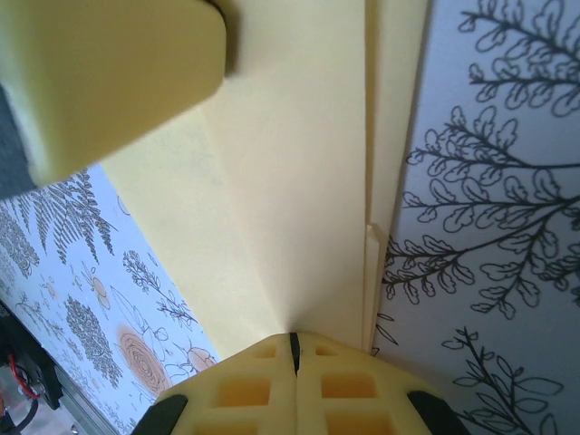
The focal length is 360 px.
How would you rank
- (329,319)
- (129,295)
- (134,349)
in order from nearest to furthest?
1. (329,319)
2. (129,295)
3. (134,349)

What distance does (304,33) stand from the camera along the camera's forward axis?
6.0 centimetres

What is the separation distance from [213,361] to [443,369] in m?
0.084

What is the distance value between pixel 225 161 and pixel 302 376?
1.97 inches

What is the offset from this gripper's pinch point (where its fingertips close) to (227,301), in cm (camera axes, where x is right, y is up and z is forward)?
(-2.0, 1.1, 1.1)

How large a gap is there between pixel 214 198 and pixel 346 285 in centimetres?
4.0

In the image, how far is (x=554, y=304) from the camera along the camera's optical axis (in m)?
0.054

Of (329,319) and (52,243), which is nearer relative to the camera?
(329,319)

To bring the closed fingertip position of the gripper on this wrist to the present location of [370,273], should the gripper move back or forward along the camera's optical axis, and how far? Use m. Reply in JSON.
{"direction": "back", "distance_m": 0.022}

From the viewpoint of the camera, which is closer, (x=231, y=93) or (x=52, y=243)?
(x=231, y=93)

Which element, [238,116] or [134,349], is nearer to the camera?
[238,116]

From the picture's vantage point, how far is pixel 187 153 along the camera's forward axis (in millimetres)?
92

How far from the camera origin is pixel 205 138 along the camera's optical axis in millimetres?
85

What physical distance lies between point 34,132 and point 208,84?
1.25 inches

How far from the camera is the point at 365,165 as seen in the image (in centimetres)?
6.3

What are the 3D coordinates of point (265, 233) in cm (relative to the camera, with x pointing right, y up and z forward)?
(-0.7, -0.4, 8.4)

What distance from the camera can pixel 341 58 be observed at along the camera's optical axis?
5.8 cm

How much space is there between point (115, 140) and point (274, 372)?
0.171 ft

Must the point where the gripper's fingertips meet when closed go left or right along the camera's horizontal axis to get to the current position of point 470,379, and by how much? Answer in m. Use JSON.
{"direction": "right", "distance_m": 0.033}

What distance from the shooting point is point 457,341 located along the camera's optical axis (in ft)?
0.218

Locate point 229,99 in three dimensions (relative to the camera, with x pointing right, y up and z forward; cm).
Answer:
(-1.3, 2.5, 7.6)

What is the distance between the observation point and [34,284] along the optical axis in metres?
0.240

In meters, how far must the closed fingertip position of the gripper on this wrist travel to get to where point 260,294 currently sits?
0.018

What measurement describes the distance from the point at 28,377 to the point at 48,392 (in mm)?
45

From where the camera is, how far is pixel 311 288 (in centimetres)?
8.2

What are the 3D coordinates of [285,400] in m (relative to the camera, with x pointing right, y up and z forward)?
(-0.001, -0.032, 0.061)

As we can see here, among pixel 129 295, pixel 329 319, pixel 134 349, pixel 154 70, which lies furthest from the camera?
pixel 134 349
